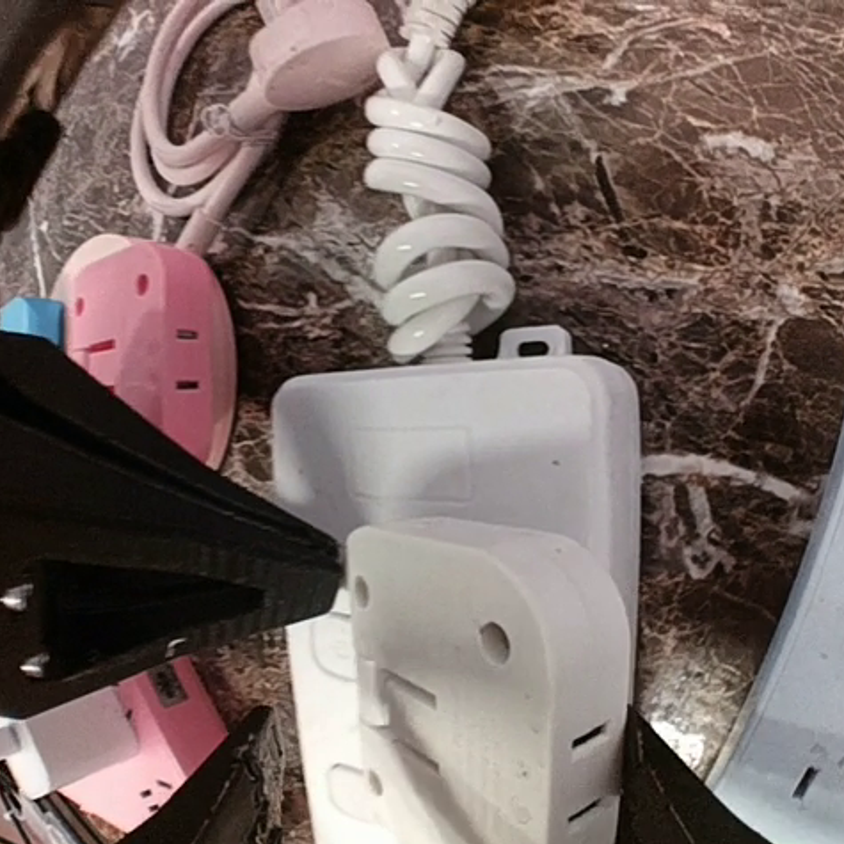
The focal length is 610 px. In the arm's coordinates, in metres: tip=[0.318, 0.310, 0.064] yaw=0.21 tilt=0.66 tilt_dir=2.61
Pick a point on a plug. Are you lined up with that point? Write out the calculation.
Plug: at (455, 606)
Going straight down, the gripper lands at: (441, 736)
Error right in the picture ≈ 0.006 m
Error up in the picture ≈ 0.026 m
Picture right, in the arm's axes = (cos(yaw), sin(yaw)) = (cos(0.21), sin(0.21)) = (0.978, 0.208)
Picture up, in the arm's axes = (-sin(yaw), cos(yaw)) = (-0.208, 0.978)
Move = error right * picture right + error up * picture up = 0.006 * (0.978, 0.208) + 0.026 * (-0.208, 0.978) = (0.000, 0.027) m
New position = tip + move = (0.318, 0.310) + (0.000, 0.027) = (0.318, 0.337) m
Length of the move = sqrt(0.000^2 + 0.027^2) = 0.027 m
Lined up (within 0.02 m)? 0.027 >= 0.02, so no
